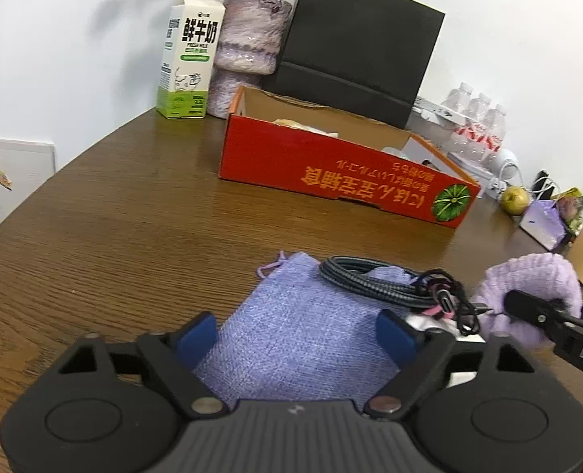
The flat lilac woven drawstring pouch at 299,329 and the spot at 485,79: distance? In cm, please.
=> ~74.9 cm
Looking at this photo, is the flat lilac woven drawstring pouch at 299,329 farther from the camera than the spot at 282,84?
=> nope
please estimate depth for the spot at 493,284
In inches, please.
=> ~7.5 in
